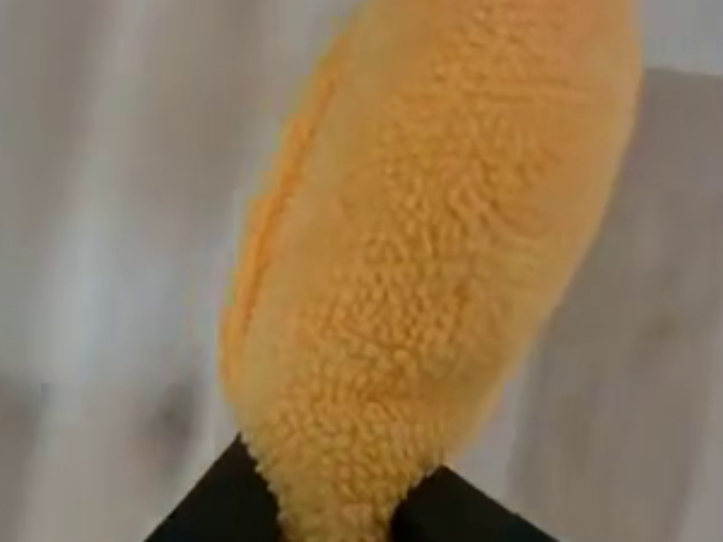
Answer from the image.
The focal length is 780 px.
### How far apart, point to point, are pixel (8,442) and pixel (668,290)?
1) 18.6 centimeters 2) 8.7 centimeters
1

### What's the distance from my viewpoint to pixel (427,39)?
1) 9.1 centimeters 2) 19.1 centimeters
1

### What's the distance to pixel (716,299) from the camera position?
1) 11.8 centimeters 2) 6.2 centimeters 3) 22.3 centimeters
3

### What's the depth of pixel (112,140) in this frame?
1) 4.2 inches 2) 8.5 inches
2

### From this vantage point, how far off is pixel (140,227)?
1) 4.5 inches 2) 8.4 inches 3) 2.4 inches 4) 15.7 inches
2

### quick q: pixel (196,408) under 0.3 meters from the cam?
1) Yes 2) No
1

